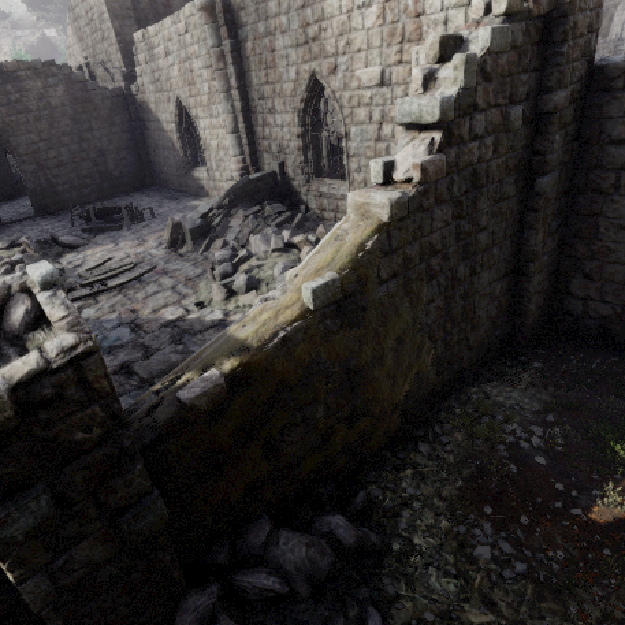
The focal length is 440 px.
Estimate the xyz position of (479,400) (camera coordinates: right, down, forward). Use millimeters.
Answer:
(3236, 1696, 9082)

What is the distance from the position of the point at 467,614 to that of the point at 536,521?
1.80m

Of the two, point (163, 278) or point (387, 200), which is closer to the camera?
point (387, 200)

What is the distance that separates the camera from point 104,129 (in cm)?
2053

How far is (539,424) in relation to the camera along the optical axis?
8436mm

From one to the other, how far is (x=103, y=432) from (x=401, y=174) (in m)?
5.35

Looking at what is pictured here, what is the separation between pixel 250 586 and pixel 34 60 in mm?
22195

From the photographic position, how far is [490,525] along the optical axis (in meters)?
6.75

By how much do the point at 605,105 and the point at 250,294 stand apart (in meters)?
7.54

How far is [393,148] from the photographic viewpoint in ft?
35.7

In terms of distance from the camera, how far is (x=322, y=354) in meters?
6.16

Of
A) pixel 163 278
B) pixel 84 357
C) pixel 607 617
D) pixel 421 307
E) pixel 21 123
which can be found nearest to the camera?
pixel 84 357

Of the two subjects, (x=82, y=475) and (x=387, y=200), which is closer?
(x=82, y=475)

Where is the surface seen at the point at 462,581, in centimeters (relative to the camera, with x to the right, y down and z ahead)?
(192, 349, 609)

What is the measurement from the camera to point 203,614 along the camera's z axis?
523 cm

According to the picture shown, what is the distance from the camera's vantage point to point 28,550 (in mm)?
3663

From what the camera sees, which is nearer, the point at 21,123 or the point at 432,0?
the point at 432,0

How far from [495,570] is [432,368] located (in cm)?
329

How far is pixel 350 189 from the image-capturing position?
40.9 ft

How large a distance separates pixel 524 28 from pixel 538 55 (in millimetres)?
676

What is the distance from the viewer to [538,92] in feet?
26.0

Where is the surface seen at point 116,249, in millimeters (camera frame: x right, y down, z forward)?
(-6454, -2088, 13741)

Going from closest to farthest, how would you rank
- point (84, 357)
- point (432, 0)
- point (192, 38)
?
point (84, 357), point (432, 0), point (192, 38)
